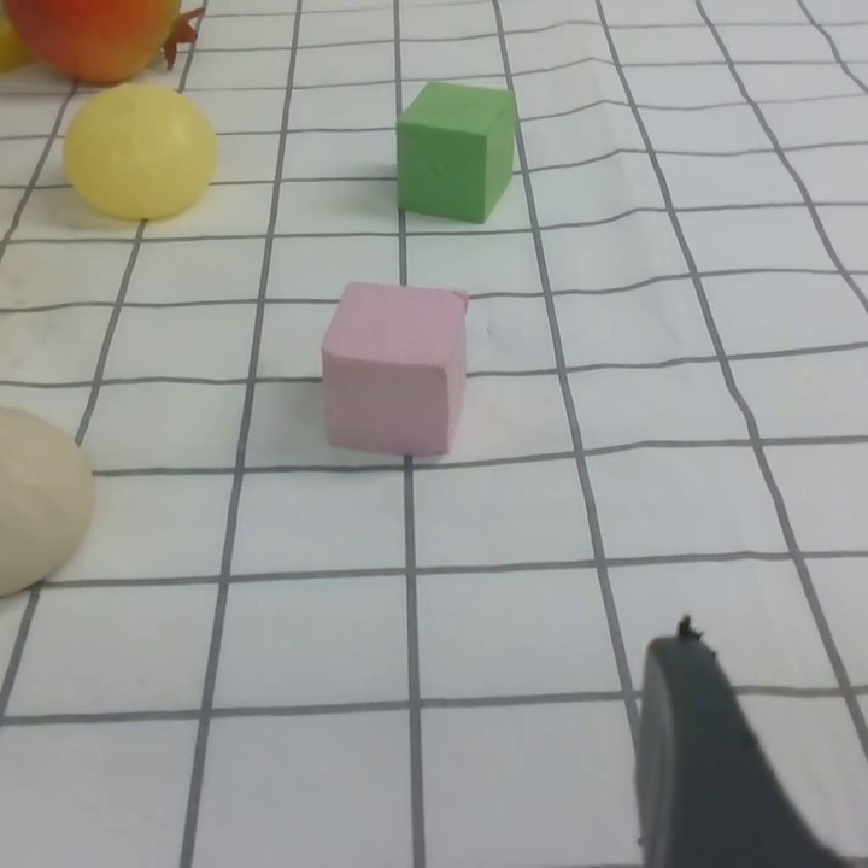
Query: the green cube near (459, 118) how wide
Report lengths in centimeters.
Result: 4.3
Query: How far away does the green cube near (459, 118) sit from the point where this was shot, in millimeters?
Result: 378
